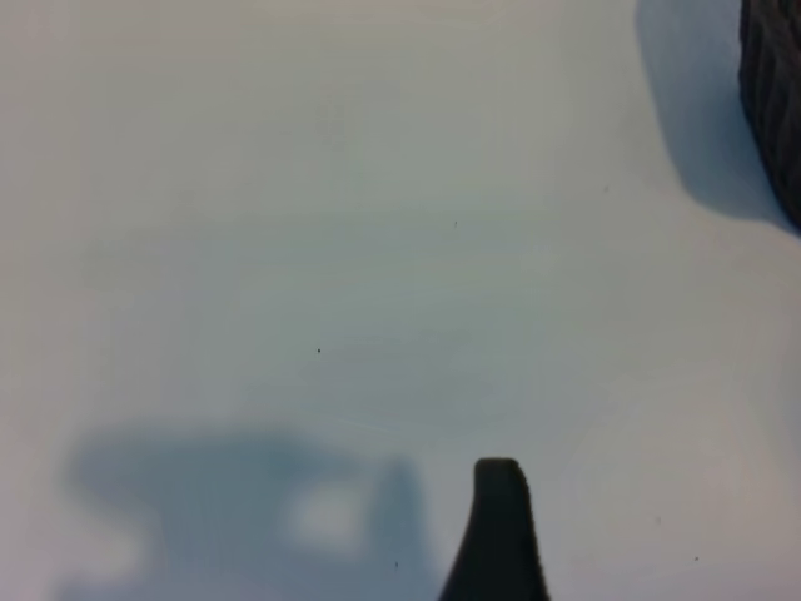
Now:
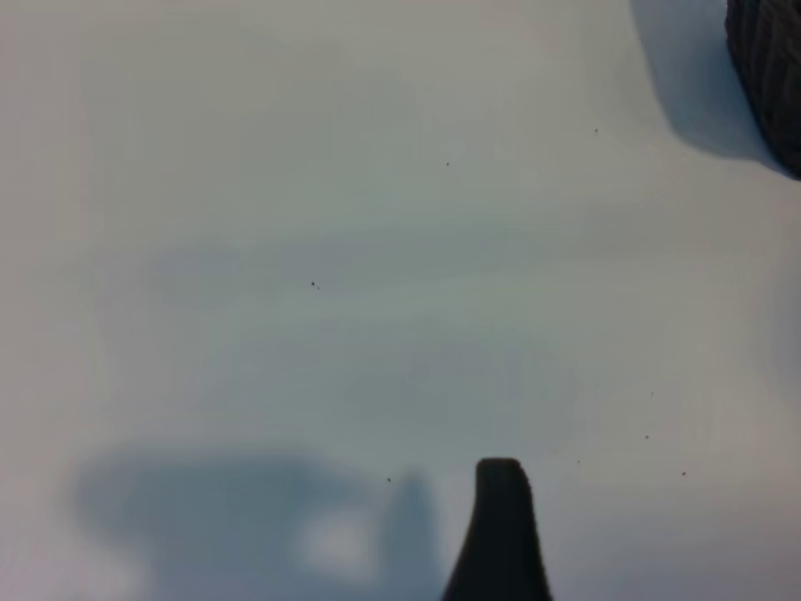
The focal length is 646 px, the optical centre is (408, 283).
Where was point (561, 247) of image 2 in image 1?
[569, 312]
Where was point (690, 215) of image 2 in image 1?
[700, 280]
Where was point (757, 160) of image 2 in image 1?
[768, 220]
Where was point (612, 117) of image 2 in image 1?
[622, 172]
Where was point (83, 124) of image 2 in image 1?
[80, 175]
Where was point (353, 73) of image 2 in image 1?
[357, 121]
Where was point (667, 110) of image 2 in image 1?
[678, 165]
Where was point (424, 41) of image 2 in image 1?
[430, 88]
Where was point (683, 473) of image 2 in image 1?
[693, 559]
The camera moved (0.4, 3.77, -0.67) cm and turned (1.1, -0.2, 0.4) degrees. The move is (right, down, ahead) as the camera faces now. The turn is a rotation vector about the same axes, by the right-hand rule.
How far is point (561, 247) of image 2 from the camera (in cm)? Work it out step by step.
Match in image 1: (569, 312)
Lens distortion: small
Without the rotation = (569, 312) rotated by (-1.1, 0.2, -0.4) degrees = (572, 323)
Parallax in y = 323 - 247 = 76 px
Pixels from centre = 323 - 283 = 40 px
Depth = (focal length * move down - pixels from centre * move ahead) / parallax = (646 * 3.77 - 40 * (-0.67)) / 76 = (2435.42 - (-26.8)) / 76 = 2462.22 / 76 = 32.4 cm
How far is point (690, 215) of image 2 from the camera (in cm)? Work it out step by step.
Match in image 1: (700, 280)
Lens distortion: small
Without the rotation = (700, 280) rotated by (-1.1, 0.2, -0.4) degrees = (703, 290)
Parallax in y = 290 - 215 = 75 px
Pixels from centre = 290 - 283 = 7 px
Depth = (focal length * move down - pixels from centre * move ahead) / parallax = (646 * 3.77 - 7 * (-0.67)) / 75 = (2435.42 - (-4.69)) / 75 = 2440.11 / 75 = 32.5 cm
